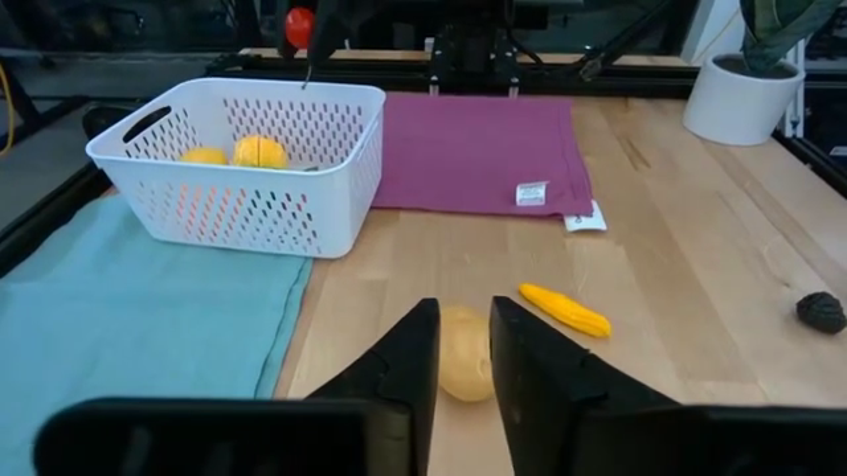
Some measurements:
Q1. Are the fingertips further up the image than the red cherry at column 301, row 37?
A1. no

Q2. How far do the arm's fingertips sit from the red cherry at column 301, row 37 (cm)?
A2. 26.3 cm

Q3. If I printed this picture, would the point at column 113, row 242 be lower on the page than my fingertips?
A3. no

